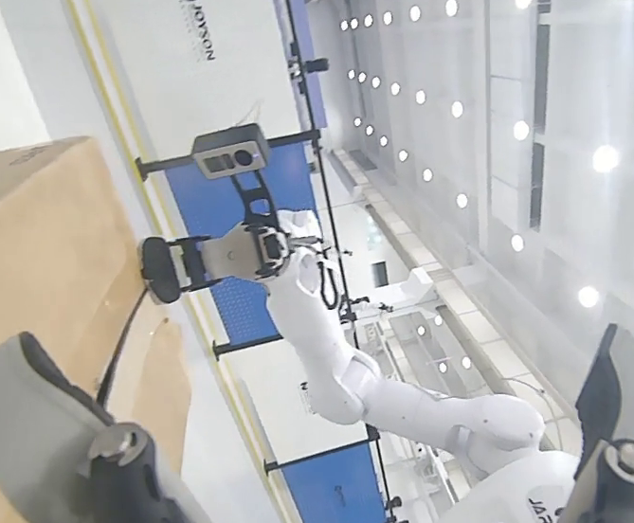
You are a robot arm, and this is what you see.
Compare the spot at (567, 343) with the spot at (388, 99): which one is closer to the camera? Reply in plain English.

Depth-wise, of the spot at (567, 343) and the spot at (388, 99), the nearer is the spot at (567, 343).

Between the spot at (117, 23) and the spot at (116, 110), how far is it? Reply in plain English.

Measured point to point, the spot at (116, 110) and the spot at (117, 23) are 1.5 feet apart.

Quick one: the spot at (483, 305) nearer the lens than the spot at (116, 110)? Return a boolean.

False

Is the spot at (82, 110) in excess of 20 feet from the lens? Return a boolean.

False

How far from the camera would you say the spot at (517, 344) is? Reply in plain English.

By my estimate, the spot at (517, 344) is 21.2 feet from the camera.

